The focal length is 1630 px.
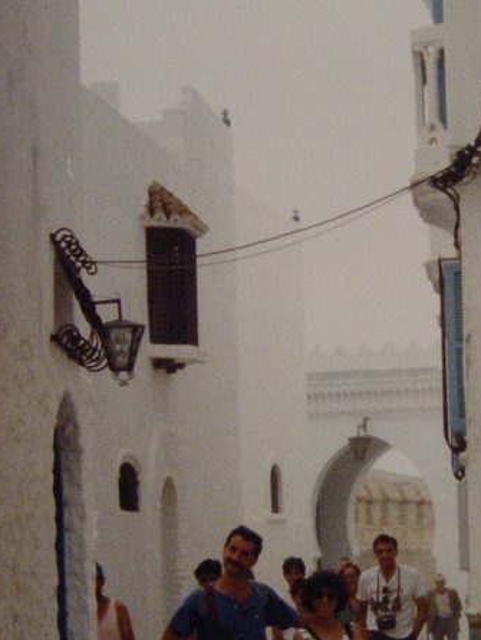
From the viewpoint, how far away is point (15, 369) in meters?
5.69

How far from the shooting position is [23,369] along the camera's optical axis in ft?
19.3

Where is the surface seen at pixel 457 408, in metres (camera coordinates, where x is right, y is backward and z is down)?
(1.76, -13.10, 0.71)

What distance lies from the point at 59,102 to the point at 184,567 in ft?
43.2

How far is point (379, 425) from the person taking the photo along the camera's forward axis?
30383 millimetres

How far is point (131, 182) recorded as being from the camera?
62.5ft

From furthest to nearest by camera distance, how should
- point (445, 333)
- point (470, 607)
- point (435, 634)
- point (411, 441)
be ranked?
1. point (411, 441)
2. point (435, 634)
3. point (445, 333)
4. point (470, 607)

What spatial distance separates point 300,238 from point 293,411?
290cm

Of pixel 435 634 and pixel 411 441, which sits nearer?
pixel 435 634

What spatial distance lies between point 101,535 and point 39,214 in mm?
10407

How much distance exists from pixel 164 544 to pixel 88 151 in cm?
512

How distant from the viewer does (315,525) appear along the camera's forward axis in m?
30.2

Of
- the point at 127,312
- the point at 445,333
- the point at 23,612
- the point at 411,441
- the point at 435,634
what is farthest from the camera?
the point at 411,441

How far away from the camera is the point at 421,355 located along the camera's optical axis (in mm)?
30490

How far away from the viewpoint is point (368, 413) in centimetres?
3043

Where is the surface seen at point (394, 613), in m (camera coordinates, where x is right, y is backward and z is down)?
(1.13, -11.83, 2.16)

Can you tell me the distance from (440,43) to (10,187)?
9855mm

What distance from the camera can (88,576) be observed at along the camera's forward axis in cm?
732

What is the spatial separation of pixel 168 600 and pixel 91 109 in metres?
5.85

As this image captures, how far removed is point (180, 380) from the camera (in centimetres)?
2036

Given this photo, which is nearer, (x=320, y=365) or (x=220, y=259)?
(x=220, y=259)

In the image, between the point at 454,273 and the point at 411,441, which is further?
the point at 411,441

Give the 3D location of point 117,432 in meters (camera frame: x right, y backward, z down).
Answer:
(-1.30, -17.26, 1.19)
